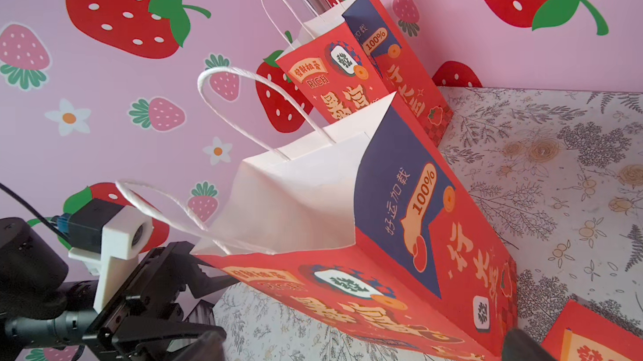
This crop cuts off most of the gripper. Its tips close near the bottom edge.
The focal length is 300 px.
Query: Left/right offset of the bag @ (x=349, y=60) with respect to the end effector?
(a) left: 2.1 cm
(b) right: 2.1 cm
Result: (a)
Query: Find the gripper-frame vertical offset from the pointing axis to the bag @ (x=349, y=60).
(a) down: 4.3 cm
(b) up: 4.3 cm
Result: (b)
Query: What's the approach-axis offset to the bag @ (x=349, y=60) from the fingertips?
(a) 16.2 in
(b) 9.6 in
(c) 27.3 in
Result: (a)
